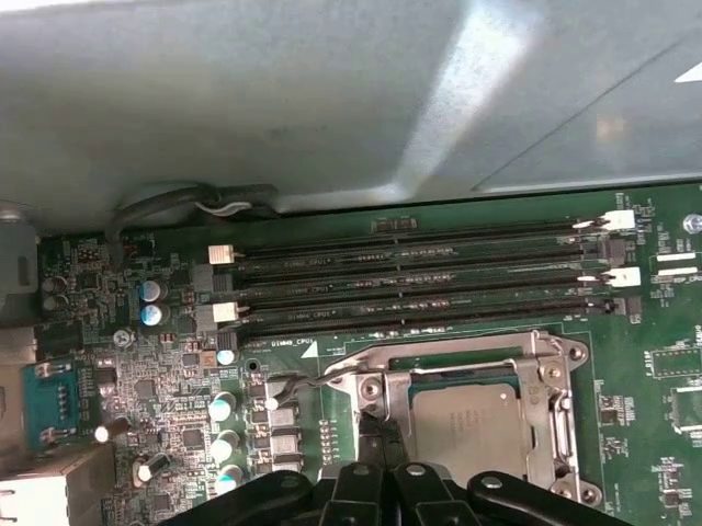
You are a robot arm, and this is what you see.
(1) i need the depth for the thin locking lever seen at [309, 379]
A rough figure will do. Spell it out.
Solution: One hundred sixty-eight millimetres
(2) How distant is the thin locking lever seen at [309, 379] from the point at [632, 450]? A rough figure will do. Spell it out.
Solution: One hundred thirty millimetres
(3) Report the depth value at the point at [320, 316]. A rough figure will do. Spell it out.
Solution: One hundred sixty-eight millimetres
(4) How far off is the point at [363, 305] from whoever took this picture? A rough figure will do. Spell it out.
Solution: One hundred sixty-eight millimetres
(5) From the camera, how far is the point at [632, 450]? A rough figure will do. Spell it out.
Solution: One hundred sixty-nine millimetres
(6) Is the point at [439, 456] more distant from the camera than 100 millimetres?
Solution: Yes
